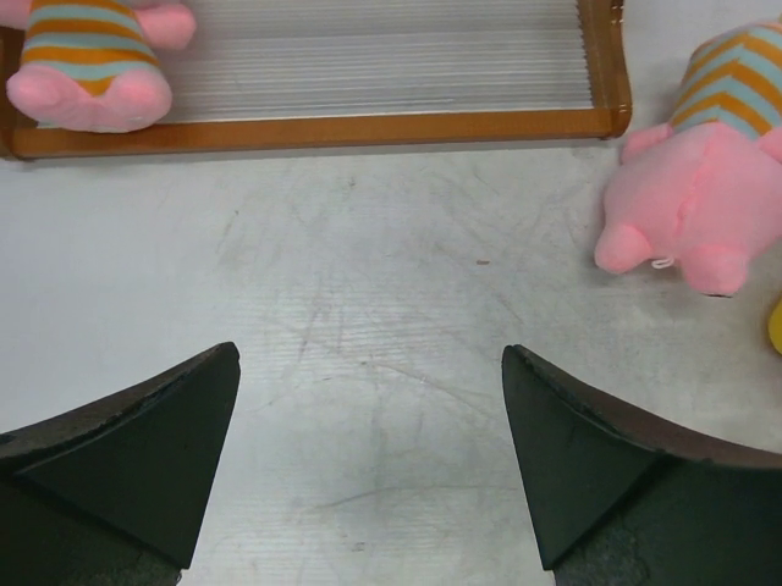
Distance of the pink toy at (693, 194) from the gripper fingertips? 27.5 cm.
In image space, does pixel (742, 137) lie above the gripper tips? Yes.
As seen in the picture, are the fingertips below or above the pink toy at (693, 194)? Below.
